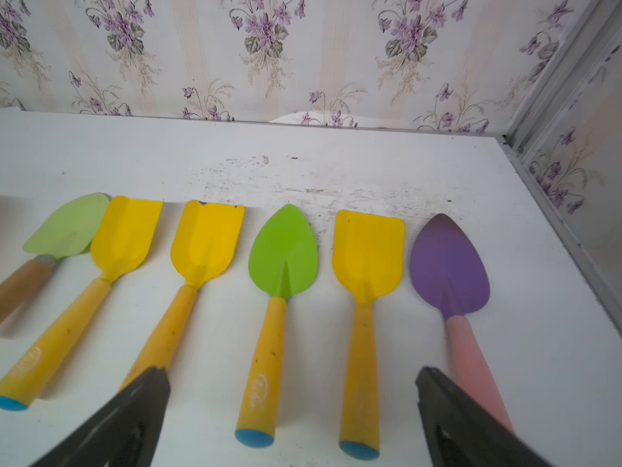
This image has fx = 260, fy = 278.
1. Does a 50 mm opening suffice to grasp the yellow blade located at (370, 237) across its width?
no
